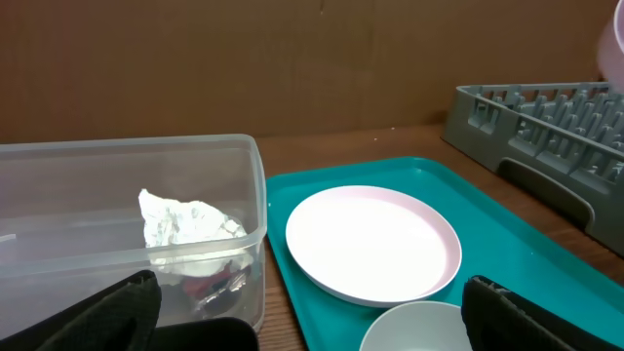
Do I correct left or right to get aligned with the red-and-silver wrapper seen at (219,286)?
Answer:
left
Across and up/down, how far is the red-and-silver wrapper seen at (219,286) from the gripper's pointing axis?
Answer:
left: 2.6 in and down: 3.9 in
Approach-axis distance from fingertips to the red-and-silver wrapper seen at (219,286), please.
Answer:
around 3.9 in
